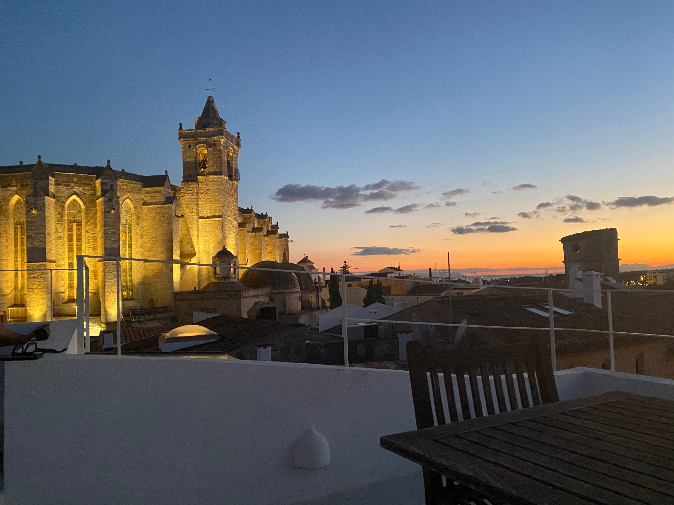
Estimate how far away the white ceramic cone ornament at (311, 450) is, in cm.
299.4
